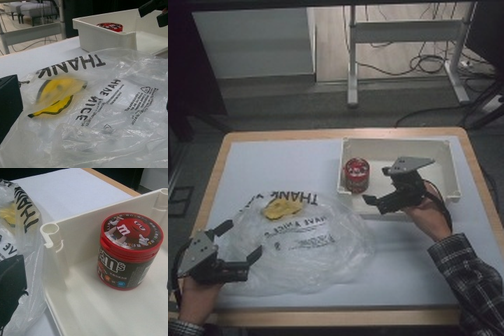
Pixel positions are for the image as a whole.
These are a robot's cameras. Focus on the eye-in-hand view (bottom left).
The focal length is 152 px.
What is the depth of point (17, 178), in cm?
43.9
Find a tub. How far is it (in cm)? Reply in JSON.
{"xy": [129, 250], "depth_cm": 14.0}
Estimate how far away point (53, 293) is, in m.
0.168
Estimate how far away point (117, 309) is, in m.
0.176
